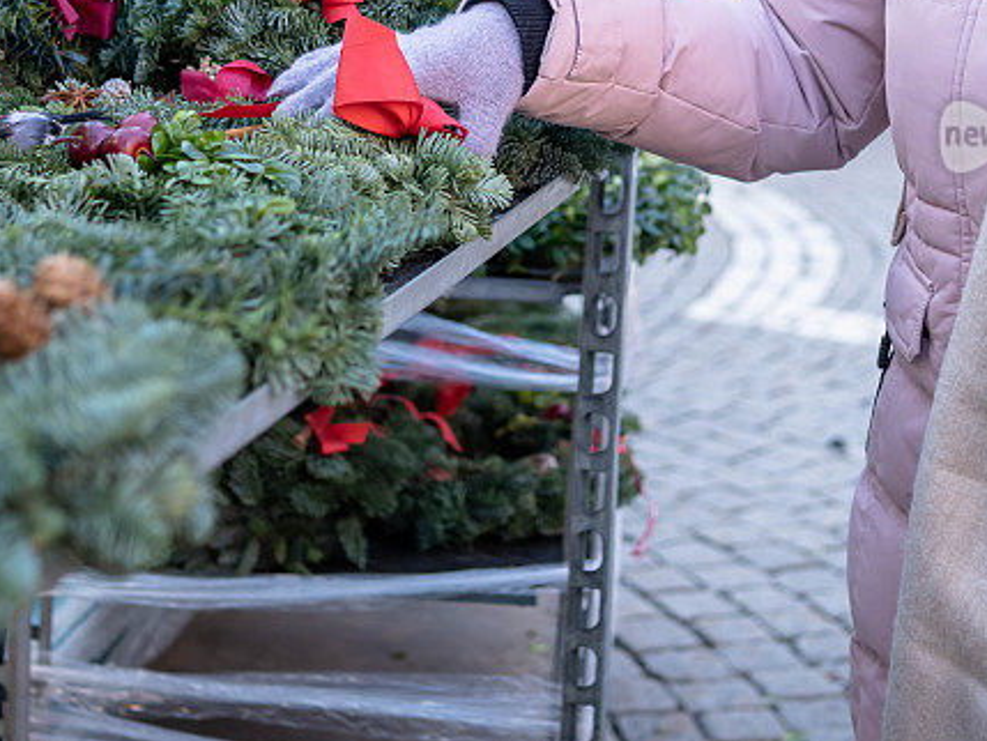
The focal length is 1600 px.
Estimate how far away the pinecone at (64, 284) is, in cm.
97.4
